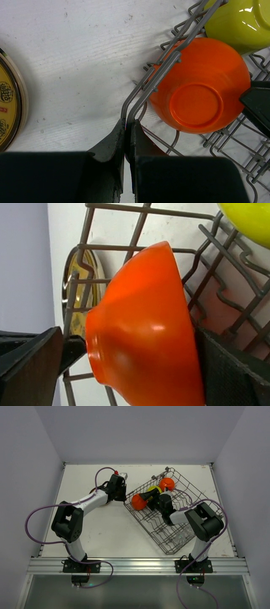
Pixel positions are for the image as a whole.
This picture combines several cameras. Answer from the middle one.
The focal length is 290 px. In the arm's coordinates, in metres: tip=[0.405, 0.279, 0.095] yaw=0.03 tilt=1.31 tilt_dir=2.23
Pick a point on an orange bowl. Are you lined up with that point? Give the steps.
Orange bowl: pixel (141, 333)
Where the gripper would land if lowered vertically: (125, 328)
Error right in the image ≈ 0.023 m
Error up in the image ≈ 0.000 m
Image right, in the arm's axes = (cos(yaw), sin(yaw)) = (cos(0.03), sin(0.03)) = (1.000, 0.030)
Image up, in the arm's axes = (-sin(yaw), cos(yaw)) = (-0.030, 1.000)
Move = error right × image right + error up × image up = 0.023 × (1.000, 0.030) + 0.000 × (-0.030, 1.000) = (0.023, 0.001) m
Goal = tip + move = (0.405, 0.279) + (0.023, 0.001) = (0.428, 0.280) m
Length of the move = √(0.023² + 0.001²) = 0.023 m
Lined up (within 0.02 m)? 0.023 ≥ 0.02, so no
